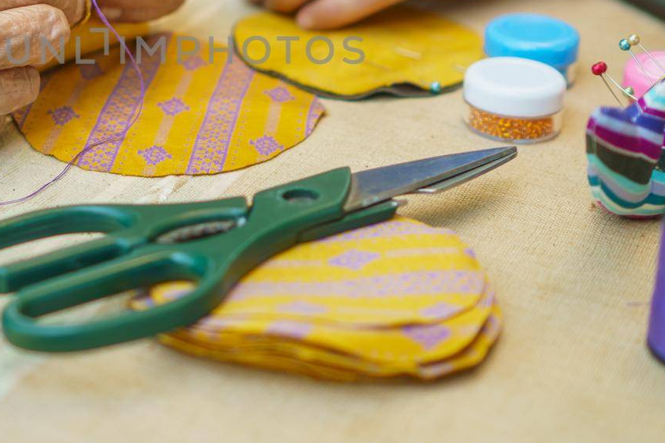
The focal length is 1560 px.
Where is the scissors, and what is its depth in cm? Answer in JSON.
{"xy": [179, 247], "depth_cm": 45.7}
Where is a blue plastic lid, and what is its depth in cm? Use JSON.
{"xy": [532, 38], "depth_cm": 59.9}
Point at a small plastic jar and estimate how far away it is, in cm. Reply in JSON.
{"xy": [514, 100], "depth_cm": 54.9}
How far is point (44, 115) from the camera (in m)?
0.57
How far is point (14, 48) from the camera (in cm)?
53.3
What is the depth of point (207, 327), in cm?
44.0
